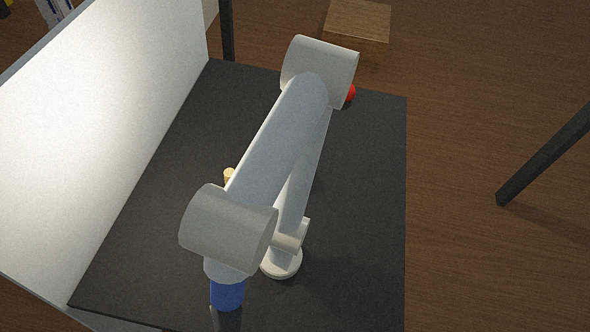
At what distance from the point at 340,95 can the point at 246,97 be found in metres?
0.899

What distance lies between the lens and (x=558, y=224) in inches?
90.04

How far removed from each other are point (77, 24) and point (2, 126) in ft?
0.862

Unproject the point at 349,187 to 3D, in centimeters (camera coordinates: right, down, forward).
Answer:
(18.3, 7.1, 117.3)

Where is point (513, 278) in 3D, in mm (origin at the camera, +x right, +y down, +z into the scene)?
(1263, 653, 2034)

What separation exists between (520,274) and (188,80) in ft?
6.891

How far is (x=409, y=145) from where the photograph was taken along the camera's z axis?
2588 mm

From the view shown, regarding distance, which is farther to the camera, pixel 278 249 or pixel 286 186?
pixel 278 249

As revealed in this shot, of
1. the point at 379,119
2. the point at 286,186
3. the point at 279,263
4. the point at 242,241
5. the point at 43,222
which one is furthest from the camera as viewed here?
the point at 379,119

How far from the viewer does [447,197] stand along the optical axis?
7.660 ft

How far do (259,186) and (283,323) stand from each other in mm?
571

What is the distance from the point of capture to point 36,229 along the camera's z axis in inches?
29.32

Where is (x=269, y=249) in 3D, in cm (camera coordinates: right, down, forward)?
(-6.6, 21.5, 90.9)

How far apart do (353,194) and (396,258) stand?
0.785 feet

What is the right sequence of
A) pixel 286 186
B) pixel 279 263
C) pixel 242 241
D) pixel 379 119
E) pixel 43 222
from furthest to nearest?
pixel 379 119, pixel 279 263, pixel 43 222, pixel 286 186, pixel 242 241

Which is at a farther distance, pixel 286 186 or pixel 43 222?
pixel 43 222

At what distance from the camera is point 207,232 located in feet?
1.441

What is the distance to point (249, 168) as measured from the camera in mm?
478

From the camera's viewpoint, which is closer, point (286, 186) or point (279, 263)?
point (286, 186)

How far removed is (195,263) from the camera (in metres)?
0.972

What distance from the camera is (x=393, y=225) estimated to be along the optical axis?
1.101 m

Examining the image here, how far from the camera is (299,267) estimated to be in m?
0.983

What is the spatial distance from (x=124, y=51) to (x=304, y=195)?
616 mm
